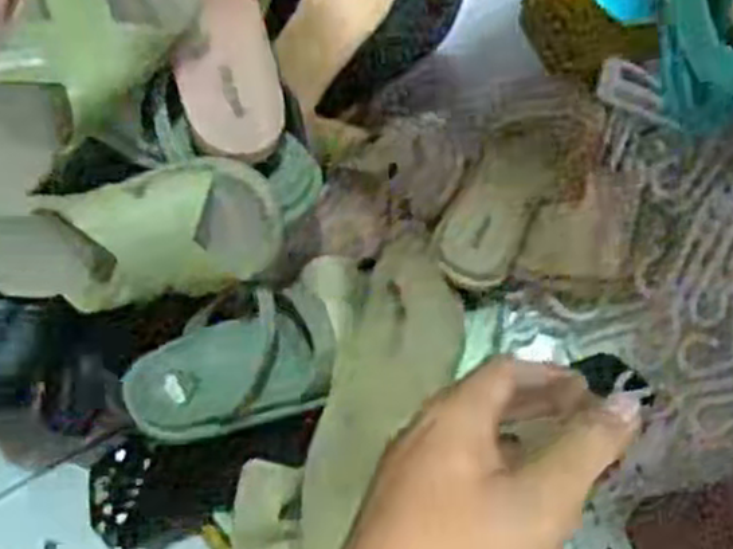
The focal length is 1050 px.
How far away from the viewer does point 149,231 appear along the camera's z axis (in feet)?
2.31

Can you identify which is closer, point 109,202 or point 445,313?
point 109,202

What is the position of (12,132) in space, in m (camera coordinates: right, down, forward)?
(-0.239, -0.094, 0.729)

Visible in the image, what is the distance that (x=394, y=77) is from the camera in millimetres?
830

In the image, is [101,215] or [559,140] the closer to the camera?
[101,215]

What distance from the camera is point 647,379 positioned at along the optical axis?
34.72 inches

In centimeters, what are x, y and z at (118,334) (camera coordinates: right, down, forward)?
(-17.7, 4.4, 75.0)

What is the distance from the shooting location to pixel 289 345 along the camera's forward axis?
75.0cm

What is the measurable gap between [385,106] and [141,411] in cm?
29.9

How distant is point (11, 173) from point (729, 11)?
471 mm

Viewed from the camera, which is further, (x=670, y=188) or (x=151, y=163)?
(x=670, y=188)

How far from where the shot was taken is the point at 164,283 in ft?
2.36

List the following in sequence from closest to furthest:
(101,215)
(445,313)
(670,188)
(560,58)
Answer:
(101,215)
(445,313)
(670,188)
(560,58)

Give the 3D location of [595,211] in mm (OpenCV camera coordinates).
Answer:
(190, -50, 882)

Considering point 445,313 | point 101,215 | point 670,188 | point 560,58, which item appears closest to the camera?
point 101,215

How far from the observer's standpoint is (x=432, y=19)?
0.87m

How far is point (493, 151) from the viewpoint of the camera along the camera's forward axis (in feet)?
2.82

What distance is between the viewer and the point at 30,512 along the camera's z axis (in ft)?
2.98

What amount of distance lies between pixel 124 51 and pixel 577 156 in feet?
1.26

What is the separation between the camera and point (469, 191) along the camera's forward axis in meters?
0.86

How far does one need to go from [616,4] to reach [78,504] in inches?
23.60

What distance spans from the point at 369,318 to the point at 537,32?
14.89 inches

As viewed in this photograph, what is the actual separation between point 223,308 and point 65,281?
0.373 ft
